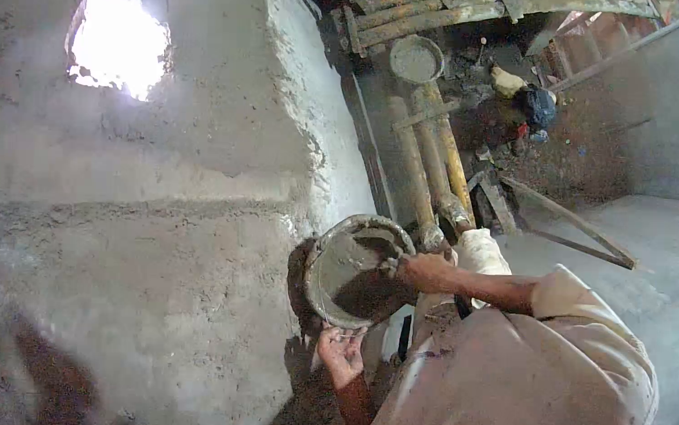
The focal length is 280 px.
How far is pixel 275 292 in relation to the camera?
575 mm

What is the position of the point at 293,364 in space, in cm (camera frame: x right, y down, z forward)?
(-10.1, 34.3, 55.6)

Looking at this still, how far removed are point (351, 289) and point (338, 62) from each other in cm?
137.5

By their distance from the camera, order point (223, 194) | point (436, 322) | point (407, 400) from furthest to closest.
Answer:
1. point (436, 322)
2. point (223, 194)
3. point (407, 400)

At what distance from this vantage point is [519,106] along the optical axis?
232.3 cm

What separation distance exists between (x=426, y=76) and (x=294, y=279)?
3.628ft

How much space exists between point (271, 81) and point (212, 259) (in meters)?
0.560

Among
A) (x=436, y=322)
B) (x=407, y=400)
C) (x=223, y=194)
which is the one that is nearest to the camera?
(x=407, y=400)

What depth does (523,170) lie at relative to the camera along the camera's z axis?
7.773 feet

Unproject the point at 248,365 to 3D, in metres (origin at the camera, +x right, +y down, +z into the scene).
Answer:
(-0.160, 0.272, 0.422)

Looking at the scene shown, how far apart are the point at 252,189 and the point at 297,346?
0.372m

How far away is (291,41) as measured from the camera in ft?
3.059

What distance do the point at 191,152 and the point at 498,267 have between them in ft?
2.347

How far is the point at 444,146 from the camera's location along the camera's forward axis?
1.316 metres

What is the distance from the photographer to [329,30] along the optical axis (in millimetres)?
1395

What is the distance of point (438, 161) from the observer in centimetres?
132.7

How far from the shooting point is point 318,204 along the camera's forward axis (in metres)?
0.881

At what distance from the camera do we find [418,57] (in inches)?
46.19

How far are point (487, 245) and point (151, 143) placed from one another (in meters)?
0.841

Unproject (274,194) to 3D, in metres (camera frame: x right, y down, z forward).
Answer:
(-0.151, -0.041, 0.633)

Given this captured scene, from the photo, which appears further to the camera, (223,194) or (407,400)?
(223,194)
